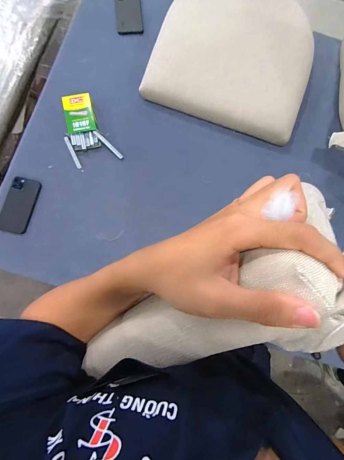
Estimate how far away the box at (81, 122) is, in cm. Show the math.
Edges: (75, 94), (86, 150)
Physical span ≈ 15.8 cm
Span in the image = √((86 − 75)² + (150 − 94)²) = 57 px
Focal length ≈ 250 px
Depth = focal length × physical span ÷ span in the image = 250 × 15.8 ÷ 57 = 69.3 cm
